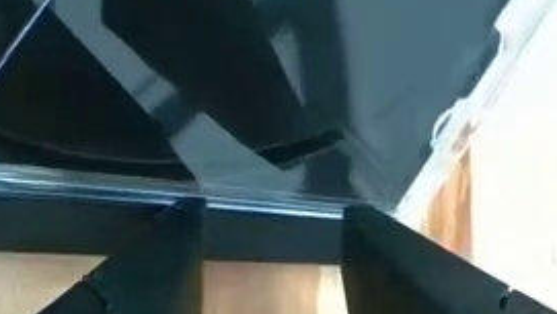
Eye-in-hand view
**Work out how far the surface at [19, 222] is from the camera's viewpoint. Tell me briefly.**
About 10.4 cm.

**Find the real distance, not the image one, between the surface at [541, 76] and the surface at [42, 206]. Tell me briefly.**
Around 15.0 cm.

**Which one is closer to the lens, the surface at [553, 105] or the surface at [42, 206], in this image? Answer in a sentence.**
It looks like the surface at [42, 206] is nearer.

